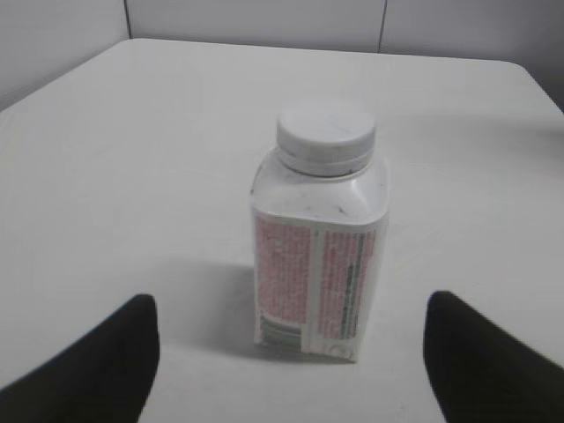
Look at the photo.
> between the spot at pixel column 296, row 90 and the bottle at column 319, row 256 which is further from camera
The spot at pixel column 296, row 90 is more distant.
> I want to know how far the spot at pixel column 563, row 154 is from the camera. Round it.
40 cm from the camera.
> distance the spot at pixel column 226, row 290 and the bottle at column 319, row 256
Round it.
Looks like 10 cm.
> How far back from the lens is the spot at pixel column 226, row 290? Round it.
The camera is 26 cm from the spot at pixel column 226, row 290.
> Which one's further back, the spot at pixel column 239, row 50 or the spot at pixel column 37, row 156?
That's the spot at pixel column 239, row 50.
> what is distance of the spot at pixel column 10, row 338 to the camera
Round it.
The depth is 23 cm.
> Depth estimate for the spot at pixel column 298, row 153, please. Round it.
Approximately 16 cm.
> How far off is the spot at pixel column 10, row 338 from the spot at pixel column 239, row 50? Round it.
About 52 cm.
